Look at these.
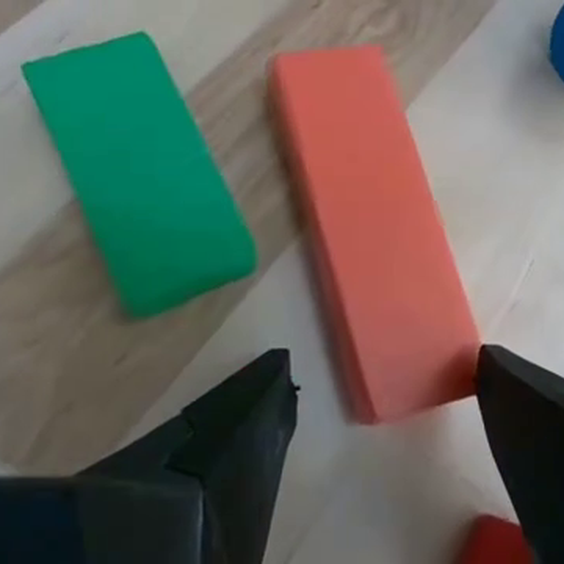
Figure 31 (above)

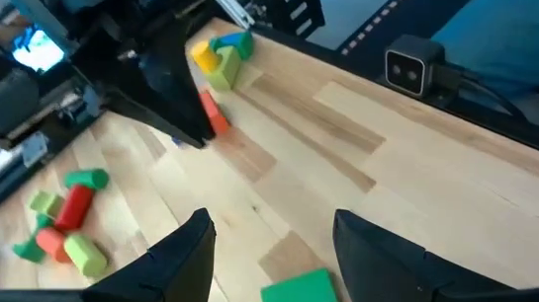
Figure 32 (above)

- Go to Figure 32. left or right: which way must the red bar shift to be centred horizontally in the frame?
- Right.
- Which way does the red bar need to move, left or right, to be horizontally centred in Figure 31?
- Left.
